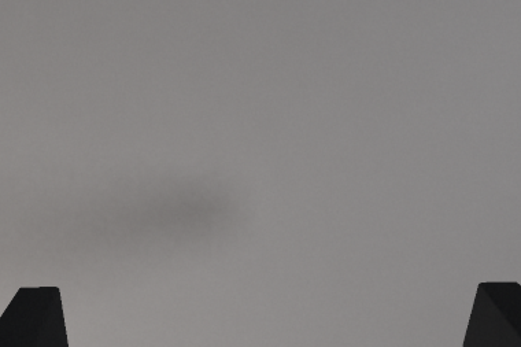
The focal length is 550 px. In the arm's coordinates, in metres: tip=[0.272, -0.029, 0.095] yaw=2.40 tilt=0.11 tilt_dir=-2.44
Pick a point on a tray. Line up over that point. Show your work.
Tray: pixel (213, 198)
Where the gripper would land: (243, 208)
Gap right in the image: about -0.007 m
Gap up in the image: about 0.003 m
Image right, in the arm's axes = (cos(yaw), sin(yaw)) = (cos(2.40), sin(2.40)) = (-0.737, 0.675)
Image up, in the arm's axes = (-sin(yaw), cos(yaw)) = (-0.675, -0.737)
Move = gap right * image right + gap up * image up = -0.007 * (-0.737, 0.675) + 0.003 * (-0.675, -0.737) = (0.003, -0.007) m
Target = tip + move = (0.272, -0.029) + (0.003, -0.007) = (0.275, -0.036) m
Length of the move = sqrt(0.003^2 + (-0.007)^2) = 0.008 m
Lined up before moving (within 0.02 m)? 0.008 < 0.02, so yes
